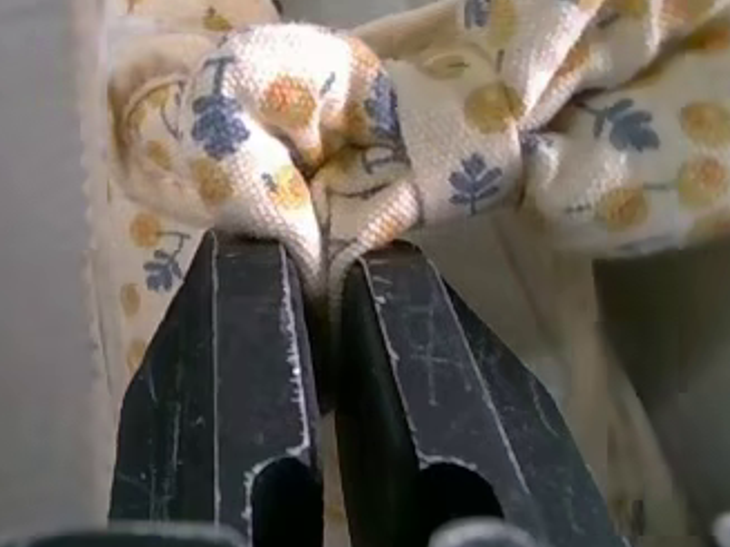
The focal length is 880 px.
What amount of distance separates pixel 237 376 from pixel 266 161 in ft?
0.084

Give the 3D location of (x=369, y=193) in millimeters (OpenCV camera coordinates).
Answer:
(0, -8, 90)

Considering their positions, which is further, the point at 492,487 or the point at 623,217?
the point at 623,217

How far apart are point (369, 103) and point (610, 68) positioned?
0.081ft

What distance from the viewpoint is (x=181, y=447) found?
6.4 cm

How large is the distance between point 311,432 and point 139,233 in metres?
0.048

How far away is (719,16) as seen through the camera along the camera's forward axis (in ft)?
0.293

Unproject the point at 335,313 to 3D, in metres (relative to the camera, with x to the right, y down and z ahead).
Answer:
(-0.003, 0.004, 0.091)

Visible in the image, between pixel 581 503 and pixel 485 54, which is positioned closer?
pixel 581 503

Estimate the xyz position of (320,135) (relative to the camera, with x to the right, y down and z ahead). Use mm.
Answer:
(-5, -14, 90)

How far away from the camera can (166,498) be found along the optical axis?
0.201 ft

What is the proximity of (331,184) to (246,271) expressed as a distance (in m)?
0.015

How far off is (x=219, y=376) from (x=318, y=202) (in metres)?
0.028

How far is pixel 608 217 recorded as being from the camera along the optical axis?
0.299 ft

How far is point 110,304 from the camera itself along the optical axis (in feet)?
0.353

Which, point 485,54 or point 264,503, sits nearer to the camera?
point 264,503

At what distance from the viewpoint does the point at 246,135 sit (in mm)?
85

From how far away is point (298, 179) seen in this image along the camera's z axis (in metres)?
0.088

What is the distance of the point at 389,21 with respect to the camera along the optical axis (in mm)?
100

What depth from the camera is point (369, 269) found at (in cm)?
8.8
